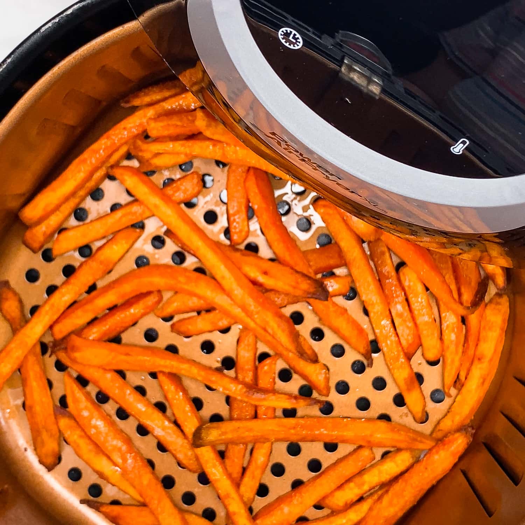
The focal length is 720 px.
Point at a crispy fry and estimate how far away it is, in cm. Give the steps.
Location: (174, 366)
Edge pixels: (67, 343), (317, 404)
Size in the image = √((317 - 67)² + (404 - 343)²) = 257 px
Actual size ≈ 10.2 cm
Distance from the camera = focal length · actual size / size in the image = 720 · 10.2 / 257 = 28.6 cm
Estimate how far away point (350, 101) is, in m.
0.19
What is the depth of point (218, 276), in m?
0.28
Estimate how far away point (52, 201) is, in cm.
28.8
